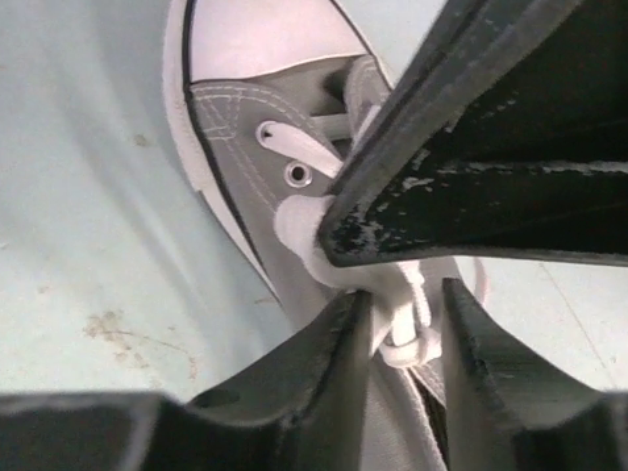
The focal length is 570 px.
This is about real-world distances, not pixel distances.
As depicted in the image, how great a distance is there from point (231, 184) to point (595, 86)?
0.136 metres

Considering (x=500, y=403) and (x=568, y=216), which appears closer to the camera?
(x=500, y=403)

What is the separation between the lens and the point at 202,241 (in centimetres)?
23.1

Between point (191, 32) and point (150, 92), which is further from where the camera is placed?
point (150, 92)

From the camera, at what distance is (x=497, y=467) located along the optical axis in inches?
2.36

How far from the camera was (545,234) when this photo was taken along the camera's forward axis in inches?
4.25

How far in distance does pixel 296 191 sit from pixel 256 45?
0.055 metres

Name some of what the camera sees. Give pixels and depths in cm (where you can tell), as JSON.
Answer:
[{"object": "bunched white lace", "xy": [415, 322]}, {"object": "shoe", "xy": [258, 101], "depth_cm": 19.9}]

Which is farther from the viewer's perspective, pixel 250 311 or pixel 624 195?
pixel 250 311

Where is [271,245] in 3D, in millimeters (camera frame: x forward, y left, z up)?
(197, 13, -3)

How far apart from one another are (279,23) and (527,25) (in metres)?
0.150

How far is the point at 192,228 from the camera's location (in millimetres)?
231

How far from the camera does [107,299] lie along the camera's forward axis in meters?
0.218

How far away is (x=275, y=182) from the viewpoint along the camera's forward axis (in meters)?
0.197

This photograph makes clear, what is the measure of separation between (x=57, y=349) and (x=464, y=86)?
0.179 metres

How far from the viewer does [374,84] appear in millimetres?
219

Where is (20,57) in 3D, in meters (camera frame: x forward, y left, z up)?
(0.226, 0.106, 0.066)

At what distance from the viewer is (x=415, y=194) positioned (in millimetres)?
107
